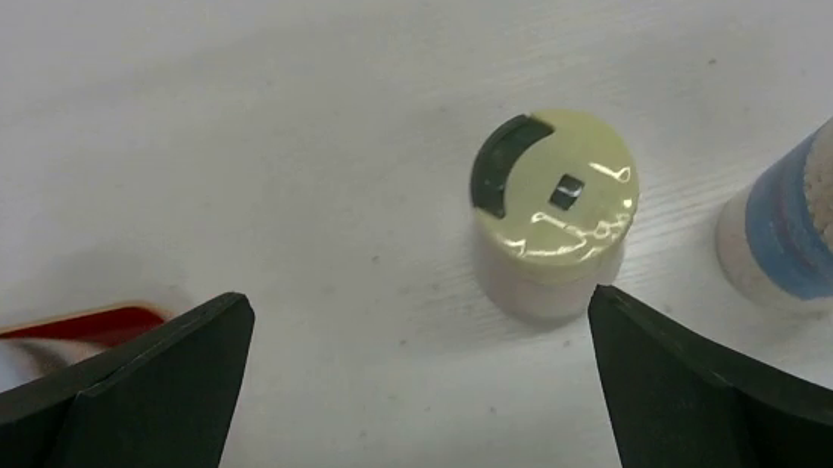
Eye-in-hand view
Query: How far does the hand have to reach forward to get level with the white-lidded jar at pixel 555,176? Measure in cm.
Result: 3.6
